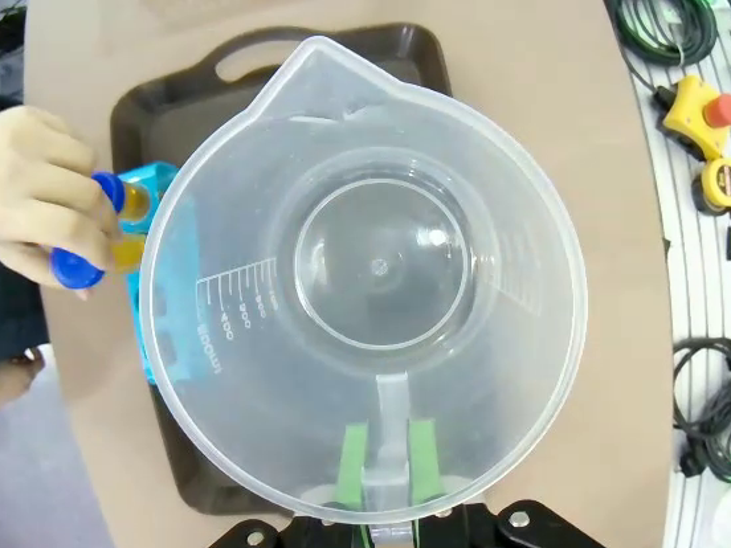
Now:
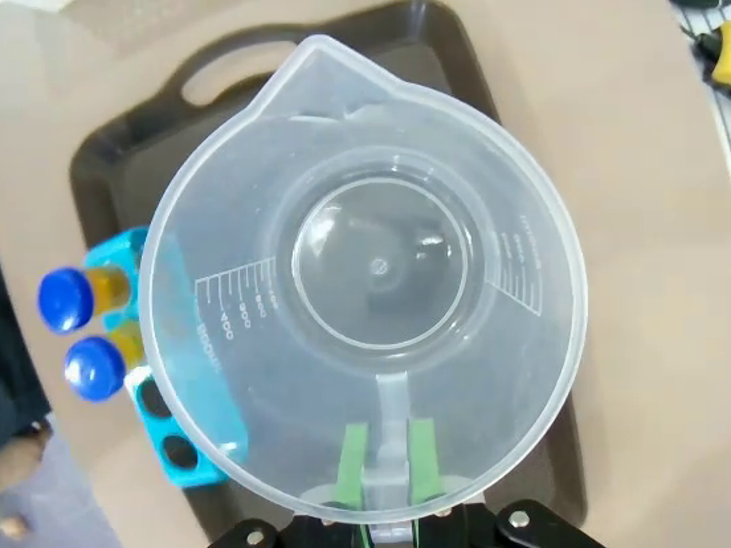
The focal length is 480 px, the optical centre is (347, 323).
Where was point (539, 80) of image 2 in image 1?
[496, 100]
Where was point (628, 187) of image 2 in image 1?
[559, 192]
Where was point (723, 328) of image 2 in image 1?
[637, 323]
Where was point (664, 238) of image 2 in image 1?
[586, 238]
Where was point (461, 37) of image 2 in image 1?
[437, 58]
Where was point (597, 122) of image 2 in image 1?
[539, 138]
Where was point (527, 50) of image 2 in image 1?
[491, 76]
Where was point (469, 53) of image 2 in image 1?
[441, 70]
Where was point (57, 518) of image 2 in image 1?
[4, 478]
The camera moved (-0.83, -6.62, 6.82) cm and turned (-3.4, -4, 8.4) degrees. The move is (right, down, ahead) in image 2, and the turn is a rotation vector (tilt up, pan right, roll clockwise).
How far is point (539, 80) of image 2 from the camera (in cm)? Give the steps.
Match in image 1: (496, 100)
Lens distortion: too large to triangulate
Depth: about 27.5 cm
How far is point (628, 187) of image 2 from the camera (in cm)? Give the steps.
Match in image 1: (559, 192)
Lens distortion: too large to triangulate
Depth: about 28.1 cm
